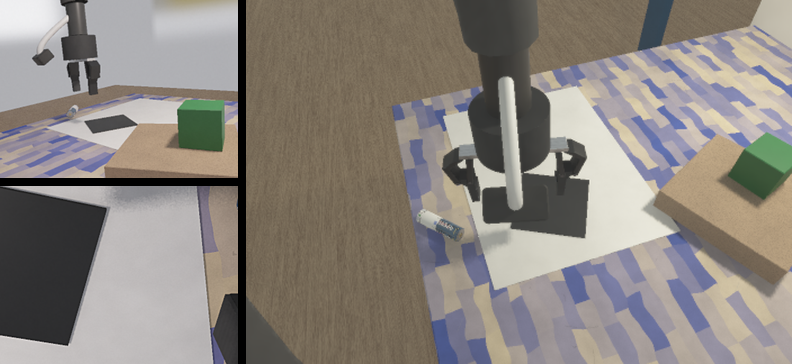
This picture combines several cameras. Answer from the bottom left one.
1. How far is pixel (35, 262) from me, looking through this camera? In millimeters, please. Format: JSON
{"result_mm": 189}
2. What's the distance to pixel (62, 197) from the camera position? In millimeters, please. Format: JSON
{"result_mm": 169}
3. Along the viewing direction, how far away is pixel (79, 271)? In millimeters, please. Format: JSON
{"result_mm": 196}
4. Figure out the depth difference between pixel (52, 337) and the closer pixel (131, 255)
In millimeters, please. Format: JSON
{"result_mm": 32}
